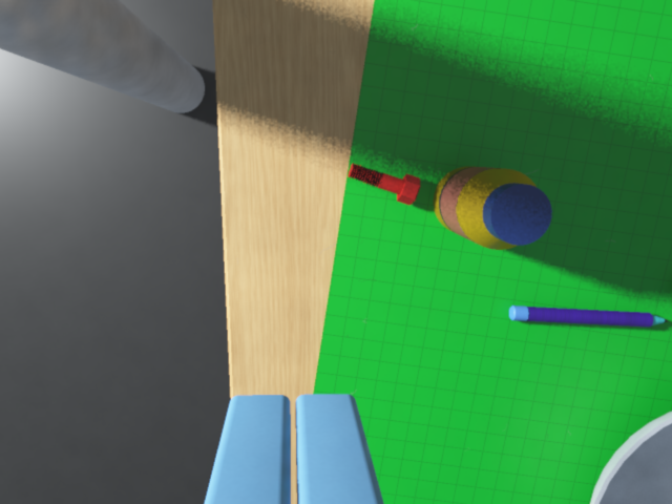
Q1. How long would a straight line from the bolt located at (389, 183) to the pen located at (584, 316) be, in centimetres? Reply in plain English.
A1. That's roughly 15.5 centimeters.

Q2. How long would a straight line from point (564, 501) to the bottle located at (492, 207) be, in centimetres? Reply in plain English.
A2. That's roughly 24.9 centimeters.

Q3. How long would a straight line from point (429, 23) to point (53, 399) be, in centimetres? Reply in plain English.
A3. That's roughly 109.6 centimeters.

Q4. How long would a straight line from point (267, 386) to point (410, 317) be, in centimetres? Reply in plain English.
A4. That's roughly 10.6 centimeters.

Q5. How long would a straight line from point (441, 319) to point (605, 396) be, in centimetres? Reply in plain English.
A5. That's roughly 12.5 centimeters.

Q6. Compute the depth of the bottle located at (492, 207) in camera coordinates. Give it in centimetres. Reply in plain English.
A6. It's about 29.7 centimeters away.

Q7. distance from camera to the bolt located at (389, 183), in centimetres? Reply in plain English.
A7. The depth is 37.0 centimeters.

